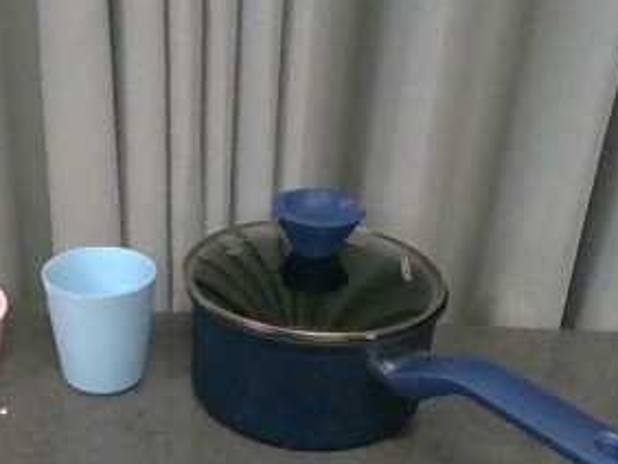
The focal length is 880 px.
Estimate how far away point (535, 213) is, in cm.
65.6
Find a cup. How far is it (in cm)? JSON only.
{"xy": [99, 370], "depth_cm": 59.7}
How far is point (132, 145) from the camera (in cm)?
63.6
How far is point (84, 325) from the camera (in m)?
0.575
